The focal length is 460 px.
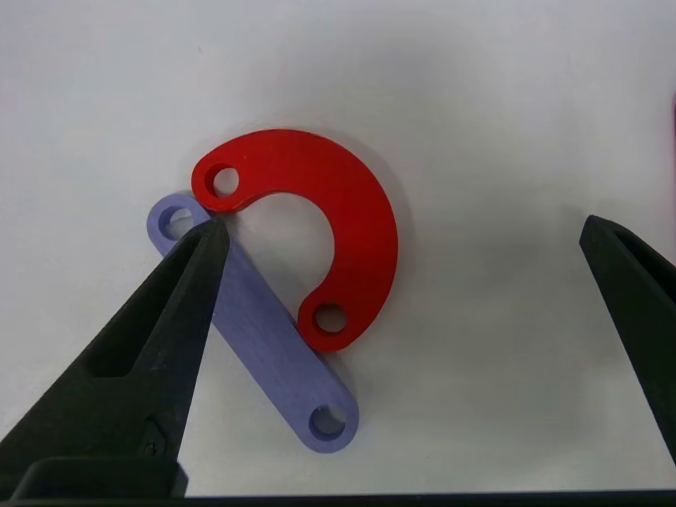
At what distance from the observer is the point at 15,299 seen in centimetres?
14.7

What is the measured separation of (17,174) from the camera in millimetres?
150

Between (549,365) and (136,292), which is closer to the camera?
(136,292)

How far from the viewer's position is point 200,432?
0.138m

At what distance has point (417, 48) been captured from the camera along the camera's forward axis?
0.143 metres

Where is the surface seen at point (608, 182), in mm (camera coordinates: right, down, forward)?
(84, -22, 133)

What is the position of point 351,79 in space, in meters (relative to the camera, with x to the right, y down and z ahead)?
(0.004, -0.055, 0.143)

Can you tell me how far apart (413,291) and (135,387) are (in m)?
0.083

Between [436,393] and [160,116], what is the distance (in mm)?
121

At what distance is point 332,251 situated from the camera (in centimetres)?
13.9

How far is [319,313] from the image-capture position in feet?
0.449

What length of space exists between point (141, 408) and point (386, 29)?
0.421 ft

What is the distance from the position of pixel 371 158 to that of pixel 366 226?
0.023m

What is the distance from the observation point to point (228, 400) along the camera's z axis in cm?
13.9

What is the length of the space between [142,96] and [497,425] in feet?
0.492

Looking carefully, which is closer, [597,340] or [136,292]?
[136,292]

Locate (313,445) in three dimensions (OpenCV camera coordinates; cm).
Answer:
(-0.7, 5.5, 13.1)

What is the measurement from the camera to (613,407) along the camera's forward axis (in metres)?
0.128

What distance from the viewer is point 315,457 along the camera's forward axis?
0.135 m
